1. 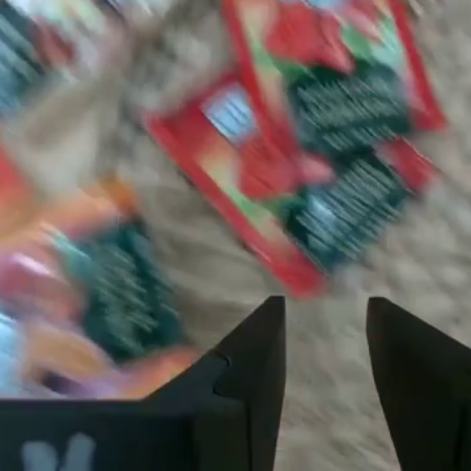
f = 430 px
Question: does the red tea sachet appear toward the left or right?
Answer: right

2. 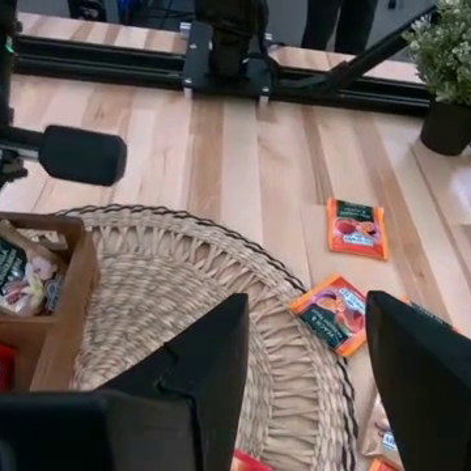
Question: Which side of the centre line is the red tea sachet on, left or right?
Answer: right

